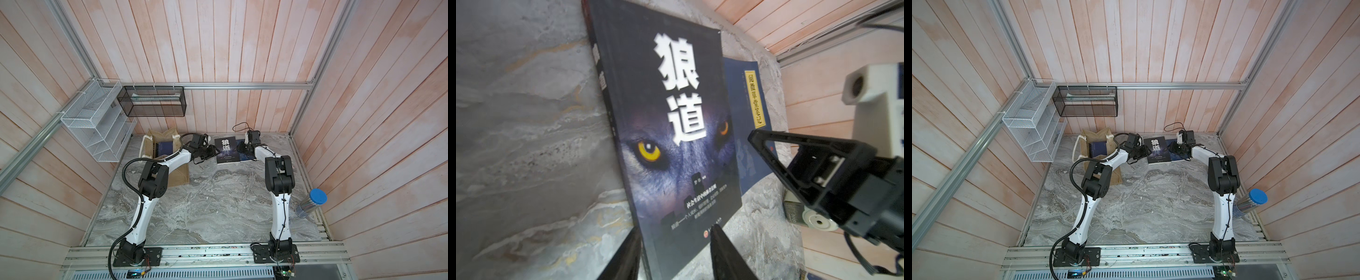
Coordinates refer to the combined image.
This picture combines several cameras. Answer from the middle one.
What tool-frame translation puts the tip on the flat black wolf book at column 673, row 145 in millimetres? 2 mm left, 24 mm up and 60 mm forward to reach the flat black wolf book at column 673, row 145.
